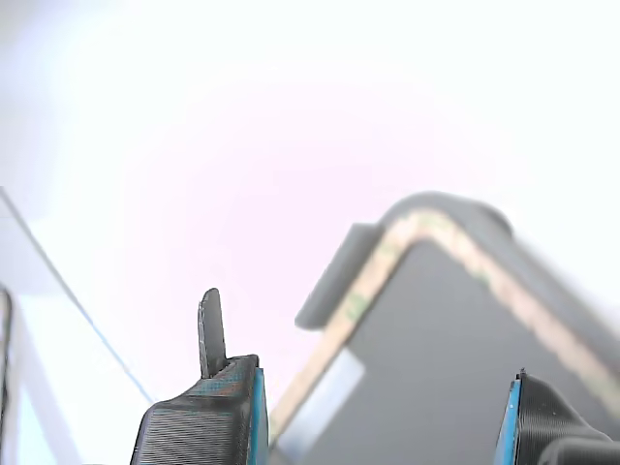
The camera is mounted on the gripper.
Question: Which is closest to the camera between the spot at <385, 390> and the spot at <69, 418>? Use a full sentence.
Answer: Of the spot at <385, 390> and the spot at <69, 418>, the lower depth value goes to the spot at <385, 390>.

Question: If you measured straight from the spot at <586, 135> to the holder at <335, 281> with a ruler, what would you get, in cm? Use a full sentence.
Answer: Going straight from the spot at <586, 135> to the holder at <335, 281> covers 14.3 cm.

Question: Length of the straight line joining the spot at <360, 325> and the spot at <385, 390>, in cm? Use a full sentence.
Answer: The straight-line distance between the spot at <360, 325> and the spot at <385, 390> is 3.3 cm.

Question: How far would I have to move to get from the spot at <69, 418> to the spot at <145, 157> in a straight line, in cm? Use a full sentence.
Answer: Taking depth into account, the spot at <69, 418> and the spot at <145, 157> are 23.6 cm apart.

